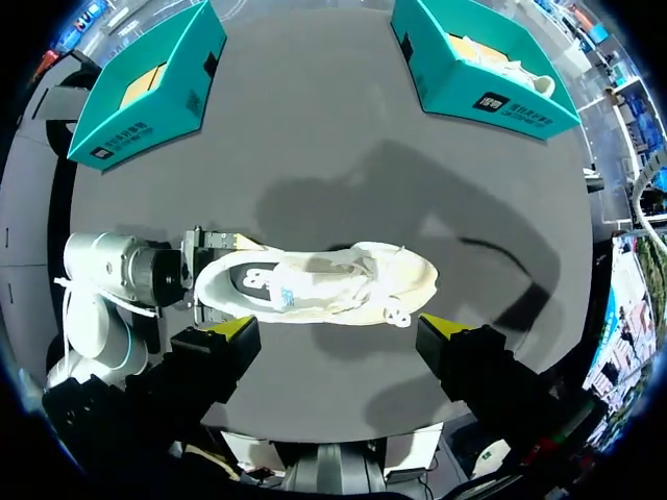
camera to pixel (331, 339) distance pls
Around 30.7 cm.
Where along the depth axis is pixel (323, 238), counting from the camera?
That's 31.0 cm.
Pixel (503, 276) is how far from the camera?
Close to 31.2 cm.
